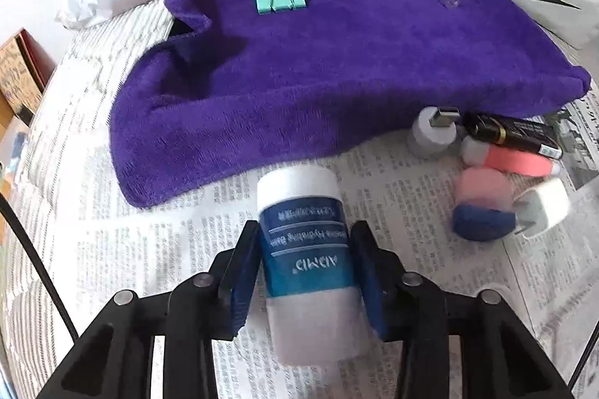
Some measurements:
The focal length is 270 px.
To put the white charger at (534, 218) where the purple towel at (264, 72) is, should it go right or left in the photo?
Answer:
Left.
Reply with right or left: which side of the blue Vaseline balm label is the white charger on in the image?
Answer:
Right.
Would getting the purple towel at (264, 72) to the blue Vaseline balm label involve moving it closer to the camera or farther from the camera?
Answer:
Closer.
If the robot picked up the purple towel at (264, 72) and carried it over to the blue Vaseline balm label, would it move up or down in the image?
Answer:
Down.
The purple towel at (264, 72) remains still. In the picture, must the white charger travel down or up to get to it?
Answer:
Up.
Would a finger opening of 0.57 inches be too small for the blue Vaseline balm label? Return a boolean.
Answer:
True
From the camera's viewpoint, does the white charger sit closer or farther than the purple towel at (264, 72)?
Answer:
Closer.
